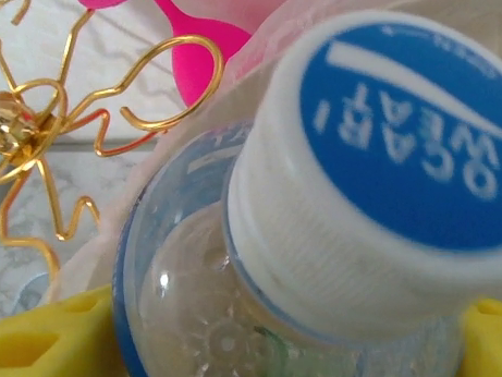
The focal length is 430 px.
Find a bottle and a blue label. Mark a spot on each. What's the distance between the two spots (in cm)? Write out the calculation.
Bottle: at (307, 253), depth ≈ 5.2 cm
Blue label: at (419, 130), depth ≈ 5.2 cm
Difference across the image ≈ 2.0 cm
Depth difference = 5.2 − 5.2 = 0.0 cm
Distance = √(difference across the image² + depth difference²) = √(2.0² + 0.0²) = 2.0 cm
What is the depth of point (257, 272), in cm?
6.1
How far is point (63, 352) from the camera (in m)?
0.06
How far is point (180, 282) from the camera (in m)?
0.07
